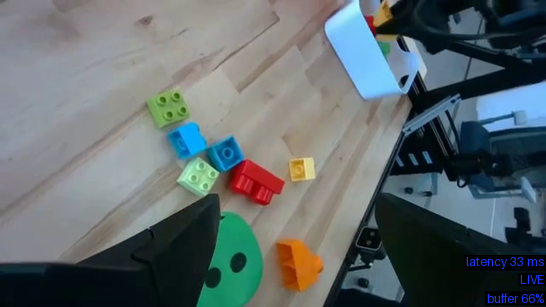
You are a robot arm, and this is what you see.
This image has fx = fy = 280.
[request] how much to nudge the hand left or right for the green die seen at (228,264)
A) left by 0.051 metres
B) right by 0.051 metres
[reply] A
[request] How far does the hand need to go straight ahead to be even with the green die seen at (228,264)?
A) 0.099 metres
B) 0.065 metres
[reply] A
